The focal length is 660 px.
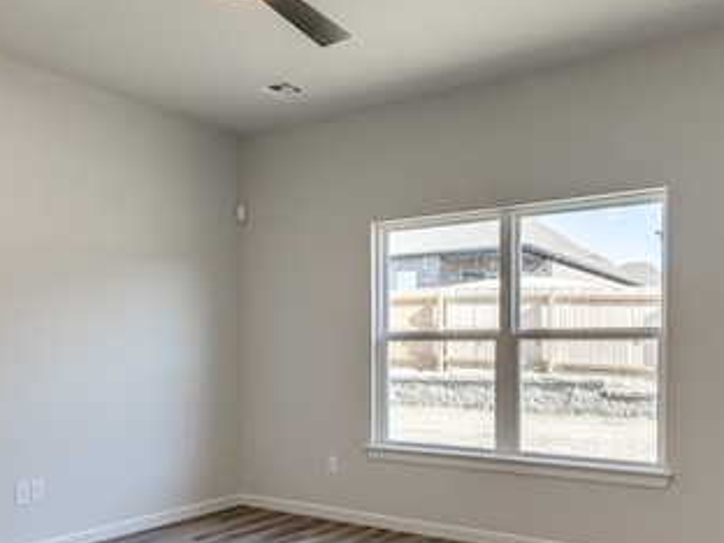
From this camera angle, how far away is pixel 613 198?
3.77m

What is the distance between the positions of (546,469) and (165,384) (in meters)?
2.72

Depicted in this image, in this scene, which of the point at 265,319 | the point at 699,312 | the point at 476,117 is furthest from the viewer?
the point at 265,319

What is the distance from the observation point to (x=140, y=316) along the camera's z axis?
469 centimetres

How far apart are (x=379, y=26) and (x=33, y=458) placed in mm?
3139

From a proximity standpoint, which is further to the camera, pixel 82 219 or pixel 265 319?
pixel 265 319

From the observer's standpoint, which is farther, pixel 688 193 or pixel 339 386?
pixel 339 386

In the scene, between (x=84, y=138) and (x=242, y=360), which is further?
(x=242, y=360)

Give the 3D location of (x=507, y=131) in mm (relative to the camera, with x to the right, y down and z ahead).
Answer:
(915, -840, 4203)

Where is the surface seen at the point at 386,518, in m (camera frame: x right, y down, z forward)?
(0.18, 1.72, 4.41)

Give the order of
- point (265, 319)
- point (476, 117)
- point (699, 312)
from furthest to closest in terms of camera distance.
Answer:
point (265, 319) → point (476, 117) → point (699, 312)

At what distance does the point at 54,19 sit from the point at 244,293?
230 centimetres

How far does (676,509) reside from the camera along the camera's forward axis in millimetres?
3292

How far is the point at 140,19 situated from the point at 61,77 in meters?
1.05

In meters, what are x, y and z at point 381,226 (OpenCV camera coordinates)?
(0.16, -0.29, 4.78)

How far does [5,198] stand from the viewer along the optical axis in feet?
13.5

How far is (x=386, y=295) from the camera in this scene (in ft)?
15.7

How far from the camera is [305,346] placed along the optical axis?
16.5 feet

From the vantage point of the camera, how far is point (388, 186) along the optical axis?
15.5 ft

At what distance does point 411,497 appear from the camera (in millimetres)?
4321

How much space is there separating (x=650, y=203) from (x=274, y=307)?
2.85 metres

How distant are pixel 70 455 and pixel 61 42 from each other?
238 centimetres

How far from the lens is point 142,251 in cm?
478
